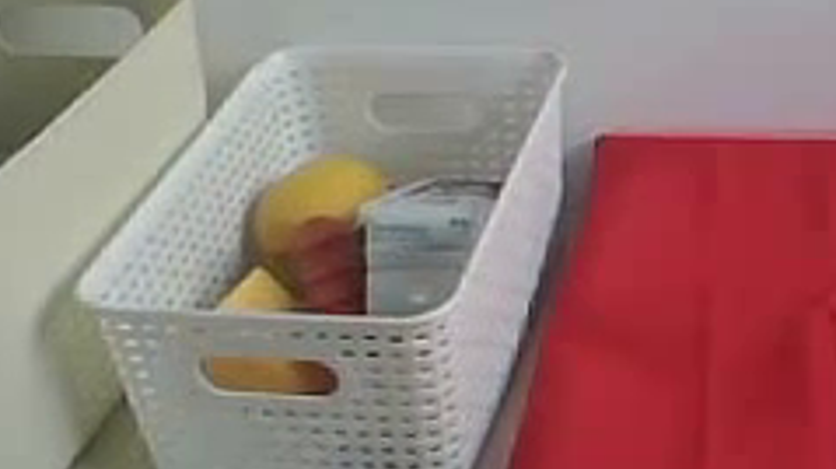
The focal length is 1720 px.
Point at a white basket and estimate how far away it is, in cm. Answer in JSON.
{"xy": [400, 428], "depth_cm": 63.0}
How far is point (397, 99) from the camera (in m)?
0.81
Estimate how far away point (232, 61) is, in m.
0.82
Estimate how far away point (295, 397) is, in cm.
63.0
